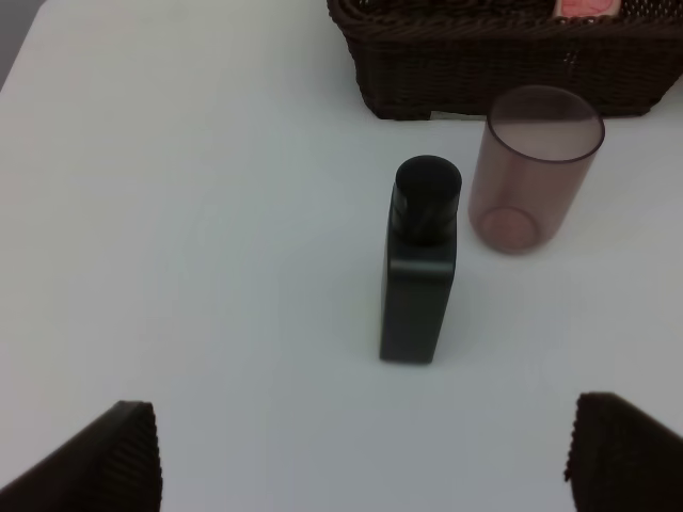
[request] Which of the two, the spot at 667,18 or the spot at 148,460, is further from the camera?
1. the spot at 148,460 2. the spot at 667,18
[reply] 2
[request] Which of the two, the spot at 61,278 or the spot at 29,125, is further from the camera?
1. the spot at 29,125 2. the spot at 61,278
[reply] 1
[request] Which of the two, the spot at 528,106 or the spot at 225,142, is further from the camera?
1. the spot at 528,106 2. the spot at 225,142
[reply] 2
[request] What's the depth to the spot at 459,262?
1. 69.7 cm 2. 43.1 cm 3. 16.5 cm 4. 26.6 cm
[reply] 2
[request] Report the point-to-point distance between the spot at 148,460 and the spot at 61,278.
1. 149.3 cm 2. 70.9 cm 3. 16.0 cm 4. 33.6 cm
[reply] 4
